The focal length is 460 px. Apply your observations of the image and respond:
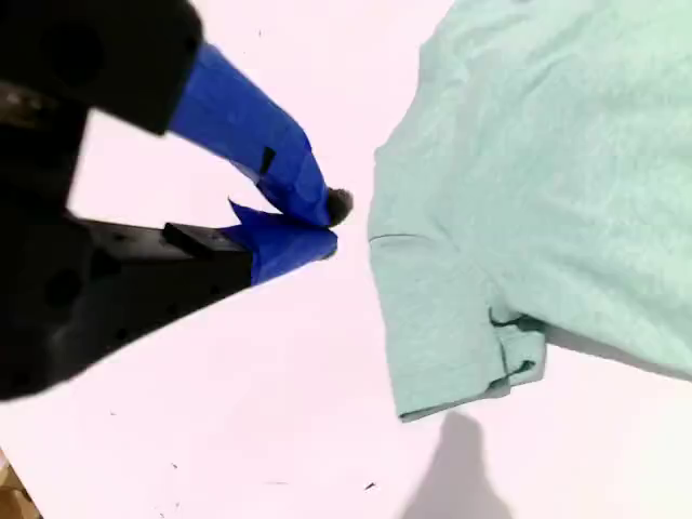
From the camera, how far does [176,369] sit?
282mm

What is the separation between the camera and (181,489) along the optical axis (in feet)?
0.808

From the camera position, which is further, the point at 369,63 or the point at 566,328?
the point at 369,63

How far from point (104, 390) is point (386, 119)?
27.3cm

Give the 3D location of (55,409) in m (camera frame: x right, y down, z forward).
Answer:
(-0.232, 0.129, 0.353)

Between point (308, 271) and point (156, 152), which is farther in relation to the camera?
point (156, 152)

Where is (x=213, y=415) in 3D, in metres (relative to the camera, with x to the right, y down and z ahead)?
(-0.083, 0.097, 0.250)

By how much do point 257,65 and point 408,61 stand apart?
148 mm

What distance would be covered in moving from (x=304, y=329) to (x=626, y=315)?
0.141 m

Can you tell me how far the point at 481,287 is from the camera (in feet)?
0.580

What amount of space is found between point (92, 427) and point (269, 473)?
173 millimetres

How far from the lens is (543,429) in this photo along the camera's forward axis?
0.152 meters

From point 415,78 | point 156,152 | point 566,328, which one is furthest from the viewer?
point 156,152

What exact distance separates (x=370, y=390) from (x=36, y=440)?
304 millimetres

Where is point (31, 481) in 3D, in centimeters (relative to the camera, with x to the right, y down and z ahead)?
(-23.8, 17.9, 33.7)

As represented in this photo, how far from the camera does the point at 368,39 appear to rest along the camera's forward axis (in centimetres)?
27.2

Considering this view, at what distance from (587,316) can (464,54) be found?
0.459 feet

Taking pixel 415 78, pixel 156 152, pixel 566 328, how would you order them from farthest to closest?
pixel 156 152 → pixel 415 78 → pixel 566 328

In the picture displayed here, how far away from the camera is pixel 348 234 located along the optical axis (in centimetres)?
23.2

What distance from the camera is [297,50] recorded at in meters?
0.316

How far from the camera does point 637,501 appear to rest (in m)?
0.133

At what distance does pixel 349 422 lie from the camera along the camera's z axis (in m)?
0.197
